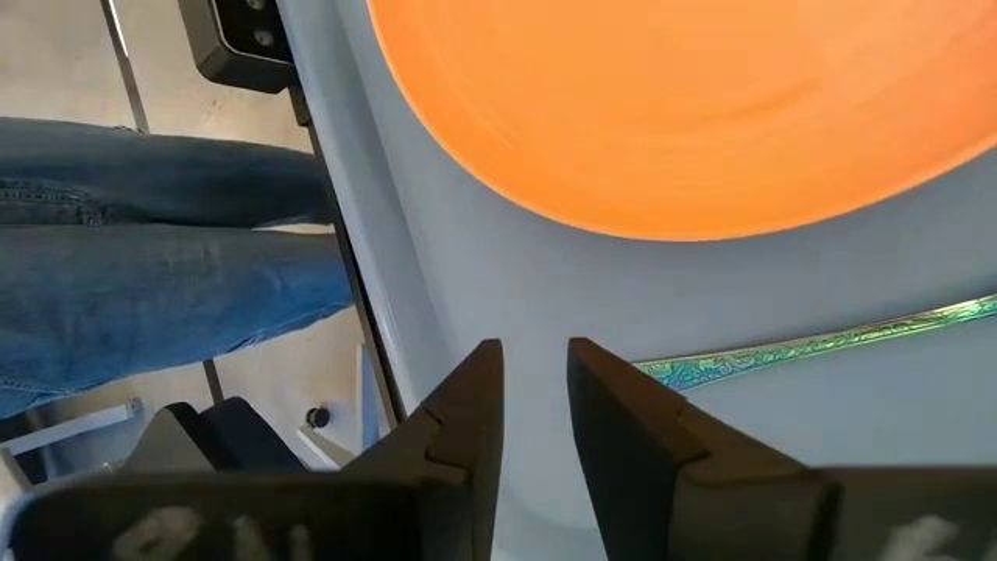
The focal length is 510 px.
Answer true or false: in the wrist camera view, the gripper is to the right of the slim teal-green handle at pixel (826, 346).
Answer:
False
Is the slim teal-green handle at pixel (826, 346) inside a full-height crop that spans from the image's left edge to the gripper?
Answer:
No
